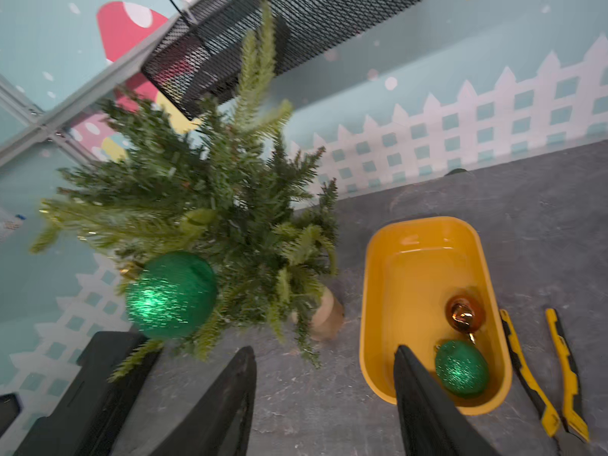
### Is the fingertip distance to the tray at (372, 268) shorter than 80 cm? Answer yes or no.
Yes

